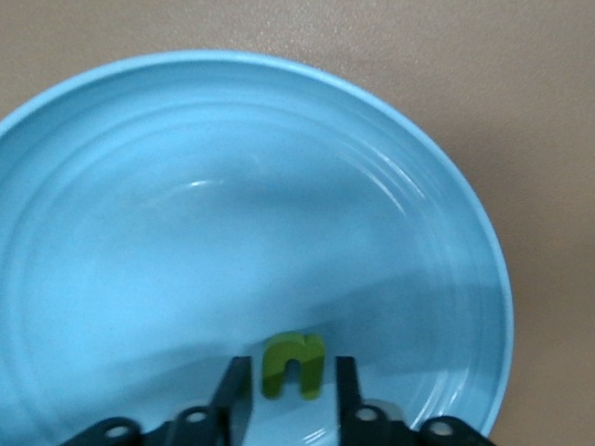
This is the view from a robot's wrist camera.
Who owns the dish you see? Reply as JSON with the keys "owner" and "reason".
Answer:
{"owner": null, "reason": "The photo can't show who owns the dish."}
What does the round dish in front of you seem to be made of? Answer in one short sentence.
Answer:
It seems to be made of smooth, shiny plastic.
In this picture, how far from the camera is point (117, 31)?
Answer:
roughly 14.4 cm
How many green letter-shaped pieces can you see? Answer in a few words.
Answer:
Just one.
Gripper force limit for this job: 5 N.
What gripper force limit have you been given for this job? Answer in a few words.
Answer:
5 N.
